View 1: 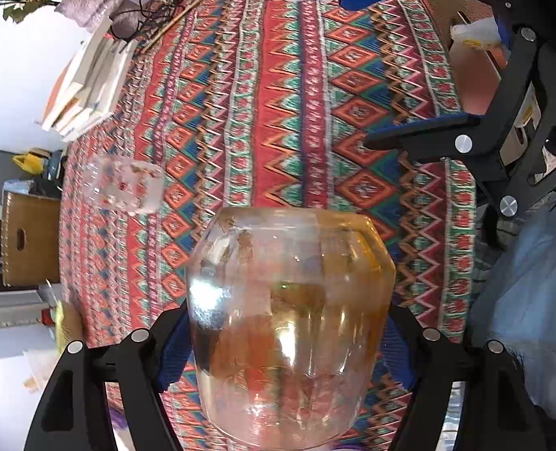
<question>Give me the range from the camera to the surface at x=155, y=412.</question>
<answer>1.8 inches</answer>
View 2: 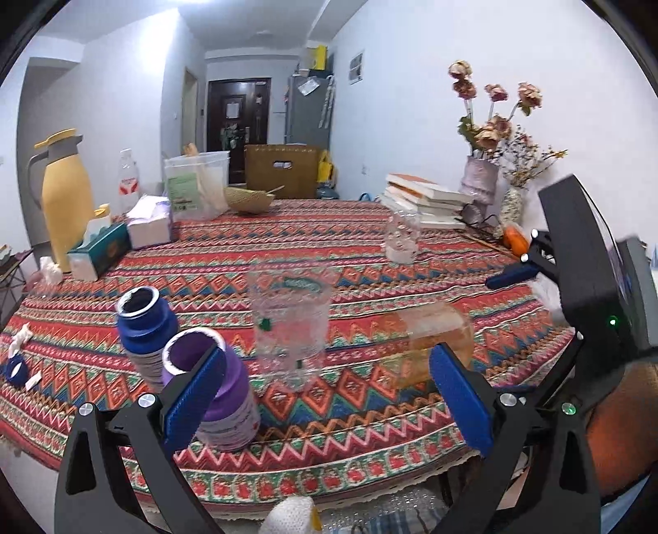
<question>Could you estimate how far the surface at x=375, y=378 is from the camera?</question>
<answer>9.7 inches</answer>
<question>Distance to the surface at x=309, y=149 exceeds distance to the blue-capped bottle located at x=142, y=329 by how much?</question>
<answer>41.1 inches</answer>
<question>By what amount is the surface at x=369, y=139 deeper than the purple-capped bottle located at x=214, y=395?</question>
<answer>68.9 inches</answer>
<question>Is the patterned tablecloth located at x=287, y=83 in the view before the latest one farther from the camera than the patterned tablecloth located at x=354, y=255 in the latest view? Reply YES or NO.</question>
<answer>NO</answer>
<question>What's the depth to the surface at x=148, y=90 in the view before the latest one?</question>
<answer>12.7 inches</answer>
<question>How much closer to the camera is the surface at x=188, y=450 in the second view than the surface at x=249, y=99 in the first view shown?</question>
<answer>3.6 inches</answer>
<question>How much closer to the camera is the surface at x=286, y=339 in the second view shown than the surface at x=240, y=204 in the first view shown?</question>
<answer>2.5 inches</answer>
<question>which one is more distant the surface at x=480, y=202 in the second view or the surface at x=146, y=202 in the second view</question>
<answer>the surface at x=480, y=202 in the second view</answer>
